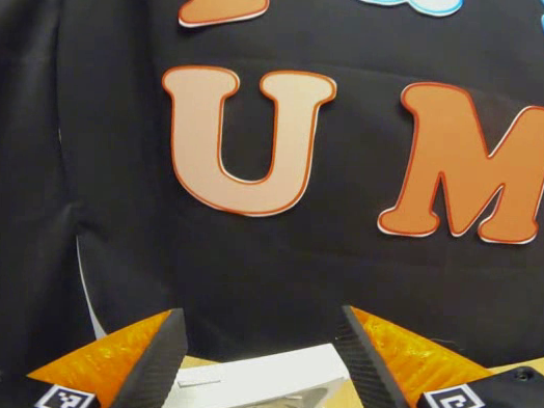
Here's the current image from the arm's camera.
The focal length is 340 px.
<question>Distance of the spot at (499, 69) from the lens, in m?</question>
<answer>0.417 meters</answer>
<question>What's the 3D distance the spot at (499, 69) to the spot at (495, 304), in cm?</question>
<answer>51.9 centimeters</answer>
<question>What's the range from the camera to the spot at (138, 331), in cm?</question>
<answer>12.3 centimeters</answer>
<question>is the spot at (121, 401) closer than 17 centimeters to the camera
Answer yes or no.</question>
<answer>yes</answer>
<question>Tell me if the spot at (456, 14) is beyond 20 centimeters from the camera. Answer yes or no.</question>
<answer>yes</answer>
